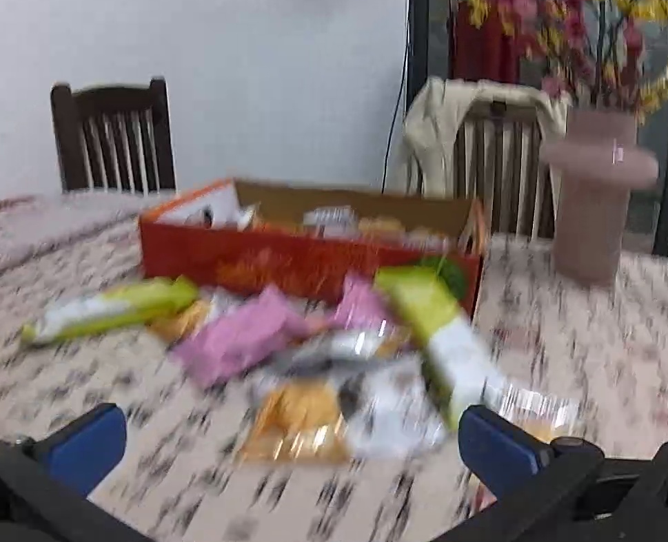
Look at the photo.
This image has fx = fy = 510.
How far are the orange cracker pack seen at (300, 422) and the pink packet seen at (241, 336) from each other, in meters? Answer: 0.088 m
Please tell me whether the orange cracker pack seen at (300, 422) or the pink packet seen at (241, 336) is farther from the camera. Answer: the pink packet
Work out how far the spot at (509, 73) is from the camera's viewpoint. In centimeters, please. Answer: 133.2 cm
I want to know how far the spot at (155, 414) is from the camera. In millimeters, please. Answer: 290 mm
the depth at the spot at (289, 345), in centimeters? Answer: 34.8 cm
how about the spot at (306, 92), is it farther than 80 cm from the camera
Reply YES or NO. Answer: YES
